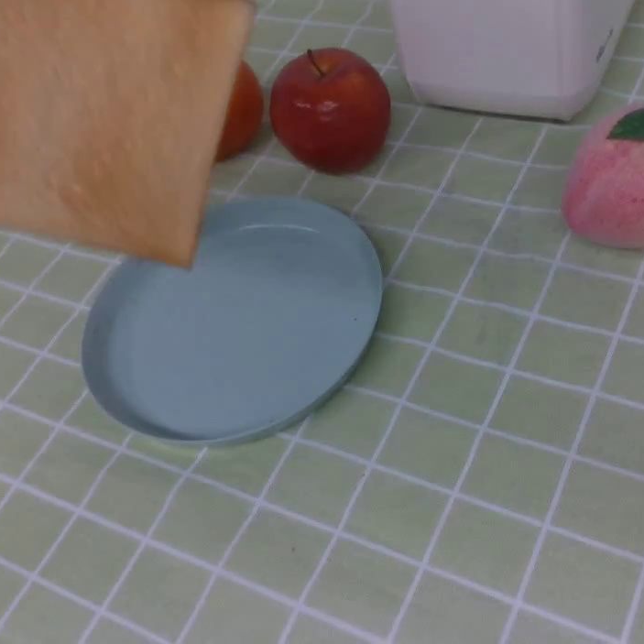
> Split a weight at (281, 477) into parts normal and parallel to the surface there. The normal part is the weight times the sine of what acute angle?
90 degrees
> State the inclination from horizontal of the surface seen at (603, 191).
61 degrees
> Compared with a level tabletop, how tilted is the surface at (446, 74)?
88 degrees
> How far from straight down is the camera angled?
42 degrees
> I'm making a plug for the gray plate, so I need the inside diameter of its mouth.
18 cm
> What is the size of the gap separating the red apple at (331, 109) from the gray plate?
2 cm
